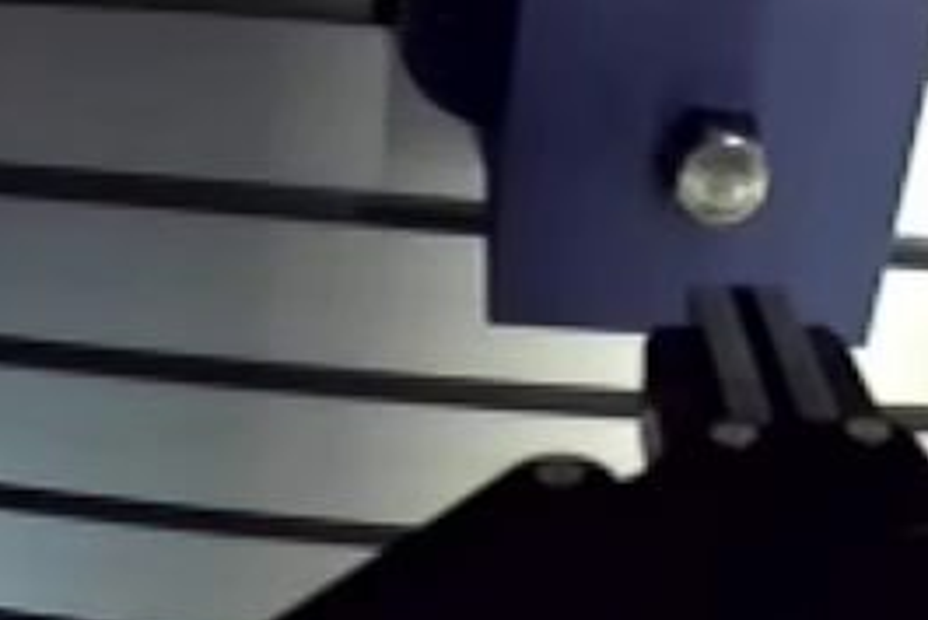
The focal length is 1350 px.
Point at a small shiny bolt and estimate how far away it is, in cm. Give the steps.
Location: (726, 162)
Endpoints: (721, 124), (721, 225)
Size in pixels = 225 - 124 = 101 px
Real size ≈ 1.8 cm
Distance from the camera = focal length * real size / size in pixels = 1350 * 1.8 / 101 = 24.1 cm
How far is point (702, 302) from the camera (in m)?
0.172
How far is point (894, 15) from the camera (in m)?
0.224
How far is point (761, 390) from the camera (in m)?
0.148
